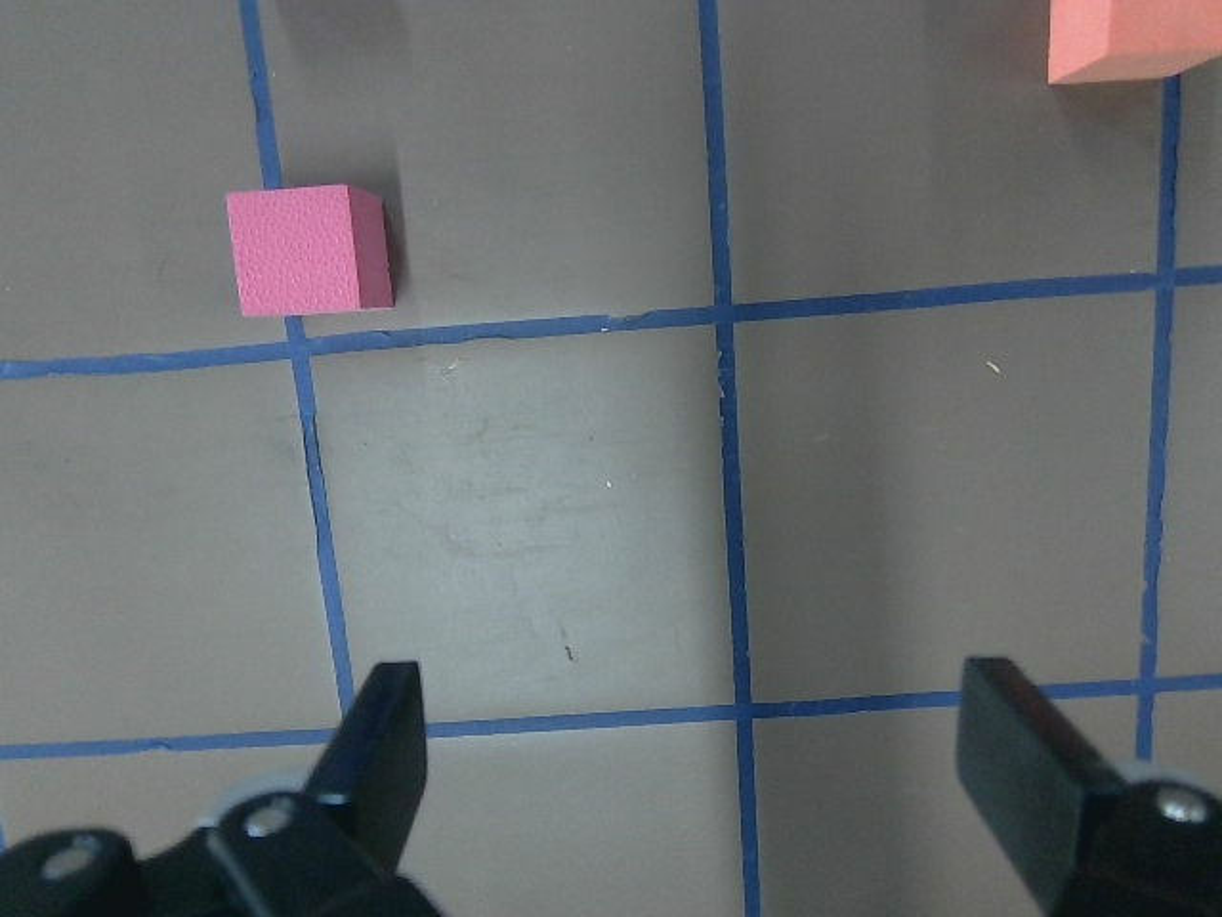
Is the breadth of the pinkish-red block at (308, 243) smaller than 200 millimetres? Yes.
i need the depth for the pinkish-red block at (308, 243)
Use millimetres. 435
